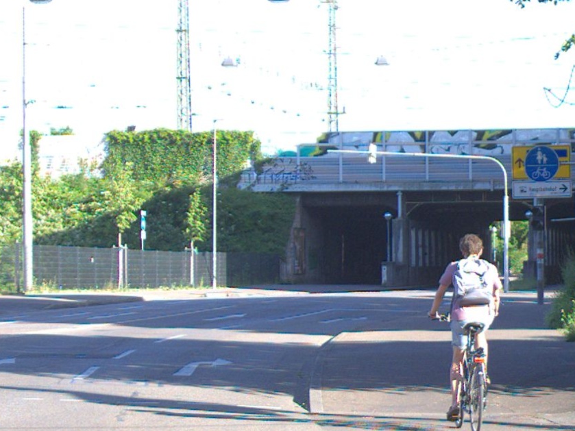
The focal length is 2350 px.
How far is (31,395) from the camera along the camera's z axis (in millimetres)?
26910

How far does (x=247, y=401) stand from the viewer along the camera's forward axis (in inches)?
1049

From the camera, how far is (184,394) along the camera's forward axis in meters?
27.6

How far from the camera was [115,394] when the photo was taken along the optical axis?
27252mm

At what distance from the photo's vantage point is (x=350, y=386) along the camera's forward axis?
28.3 metres

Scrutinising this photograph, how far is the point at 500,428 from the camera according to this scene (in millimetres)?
21793

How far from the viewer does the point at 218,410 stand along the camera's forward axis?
24884 mm

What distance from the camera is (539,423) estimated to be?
23.5 metres
